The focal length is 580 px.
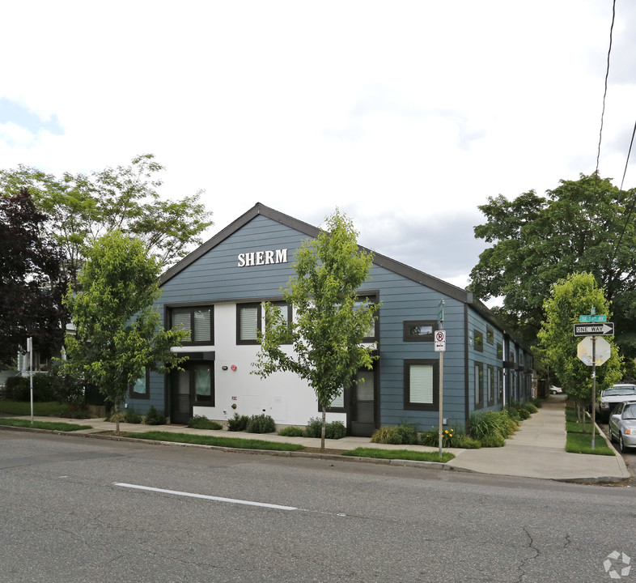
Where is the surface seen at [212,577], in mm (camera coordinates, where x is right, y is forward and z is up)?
(-913, 5035, -2472)

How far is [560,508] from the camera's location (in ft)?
26.8

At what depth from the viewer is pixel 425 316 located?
16406 millimetres

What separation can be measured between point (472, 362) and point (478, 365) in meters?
1.74

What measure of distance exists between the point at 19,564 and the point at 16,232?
67.5ft

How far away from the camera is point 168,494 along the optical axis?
8.63m

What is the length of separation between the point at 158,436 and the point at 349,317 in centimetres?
697

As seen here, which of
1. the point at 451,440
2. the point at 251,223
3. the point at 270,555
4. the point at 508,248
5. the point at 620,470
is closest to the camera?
the point at 270,555

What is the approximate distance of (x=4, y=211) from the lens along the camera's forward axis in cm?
2369

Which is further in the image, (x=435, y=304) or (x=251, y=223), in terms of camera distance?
(x=251, y=223)

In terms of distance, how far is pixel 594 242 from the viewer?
32.9m

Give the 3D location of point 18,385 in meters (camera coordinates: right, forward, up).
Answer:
(-16.75, 32.56, -5.22)

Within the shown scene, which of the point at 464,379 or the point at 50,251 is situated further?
the point at 50,251

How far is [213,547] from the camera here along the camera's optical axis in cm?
589

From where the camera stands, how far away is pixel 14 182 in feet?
98.1

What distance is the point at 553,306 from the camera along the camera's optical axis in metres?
19.0

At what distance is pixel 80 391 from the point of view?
23.3 m

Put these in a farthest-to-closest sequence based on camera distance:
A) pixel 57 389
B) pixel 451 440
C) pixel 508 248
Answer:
pixel 508 248 > pixel 57 389 > pixel 451 440

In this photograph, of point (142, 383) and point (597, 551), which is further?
point (142, 383)

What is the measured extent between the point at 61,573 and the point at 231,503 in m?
3.12

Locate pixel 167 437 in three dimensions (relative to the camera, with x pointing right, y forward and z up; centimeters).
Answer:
(-424, 1645, -412)

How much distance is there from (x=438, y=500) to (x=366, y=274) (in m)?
6.94

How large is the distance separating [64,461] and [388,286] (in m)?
9.56
